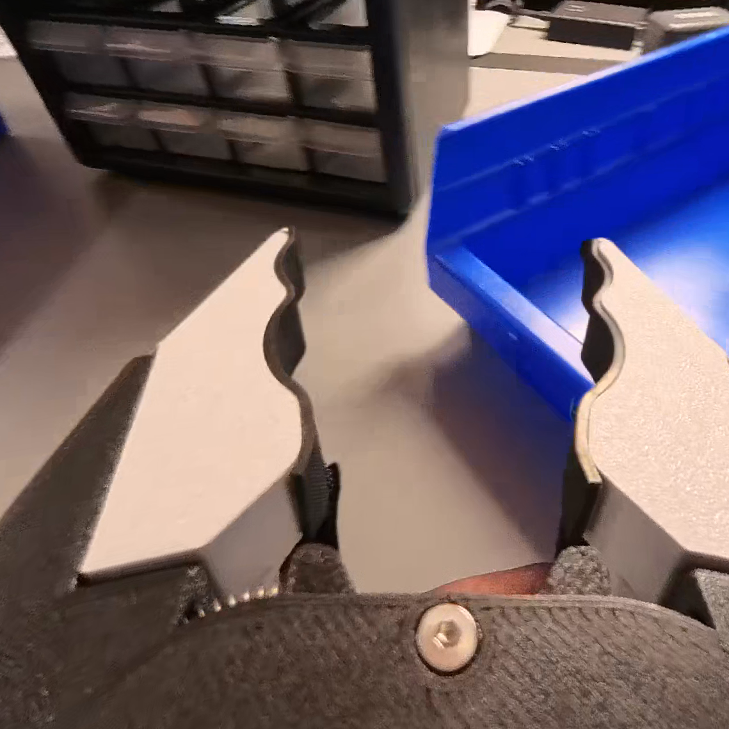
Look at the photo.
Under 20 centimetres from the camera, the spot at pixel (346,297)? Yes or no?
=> no
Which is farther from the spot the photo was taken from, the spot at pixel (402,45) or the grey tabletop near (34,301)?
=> the grey tabletop near (34,301)
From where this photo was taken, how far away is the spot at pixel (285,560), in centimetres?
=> 8.0 centimetres
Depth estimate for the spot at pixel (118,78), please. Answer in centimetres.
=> 34.4 centimetres
